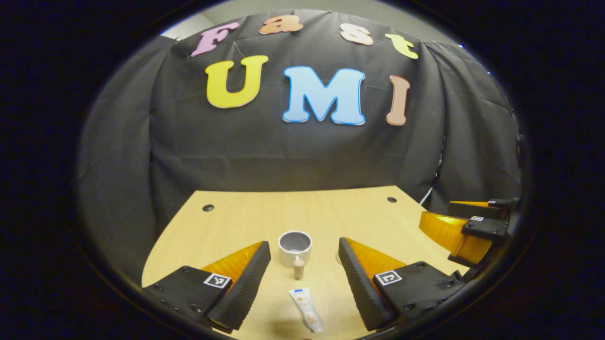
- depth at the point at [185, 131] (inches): 27
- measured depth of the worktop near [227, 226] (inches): 19
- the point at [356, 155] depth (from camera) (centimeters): 78
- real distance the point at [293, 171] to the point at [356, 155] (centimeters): 36
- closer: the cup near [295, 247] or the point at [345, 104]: cup near [295, 247]
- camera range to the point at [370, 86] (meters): 0.65
